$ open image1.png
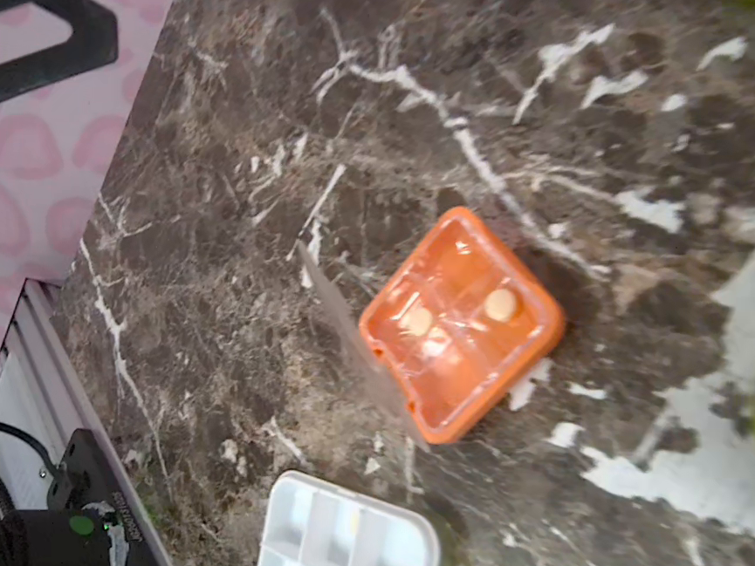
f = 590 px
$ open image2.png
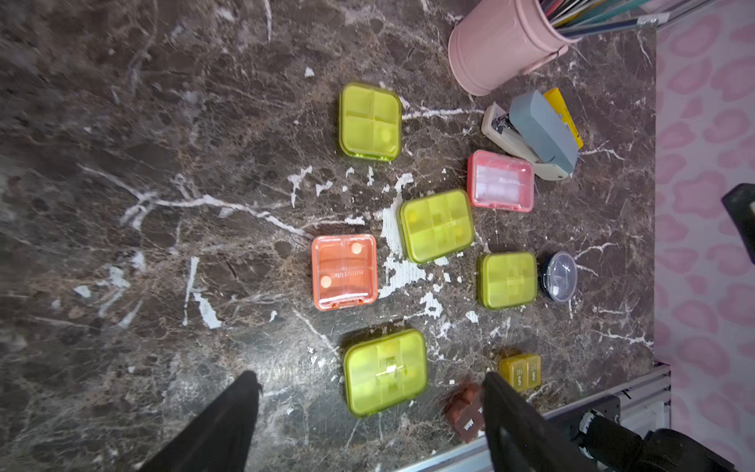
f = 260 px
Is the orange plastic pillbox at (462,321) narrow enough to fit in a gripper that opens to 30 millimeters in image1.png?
No.

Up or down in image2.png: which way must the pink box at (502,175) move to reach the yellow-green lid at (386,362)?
Down.

